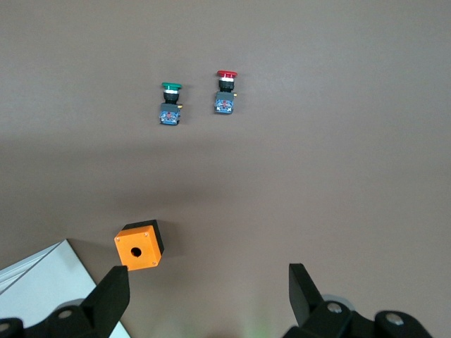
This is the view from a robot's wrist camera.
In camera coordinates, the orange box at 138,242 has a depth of 22 inches.
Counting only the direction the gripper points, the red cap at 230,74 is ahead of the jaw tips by 15 inches.
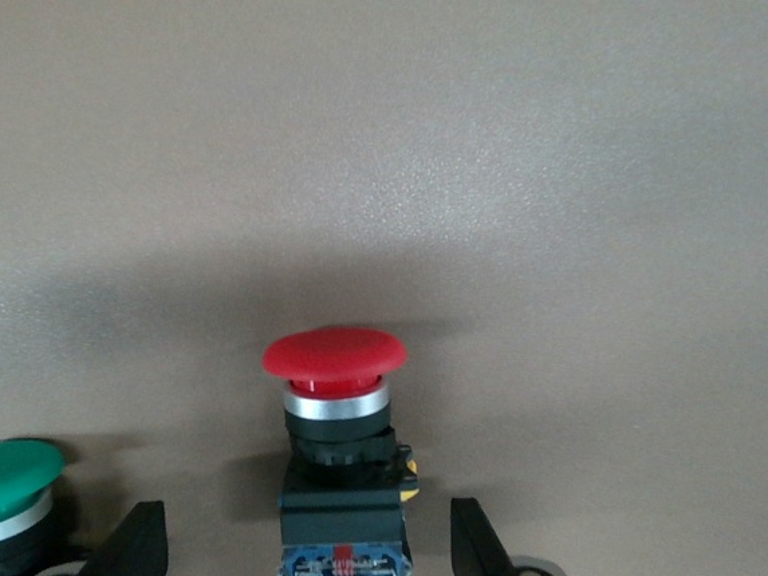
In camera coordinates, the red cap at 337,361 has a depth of 6 inches.
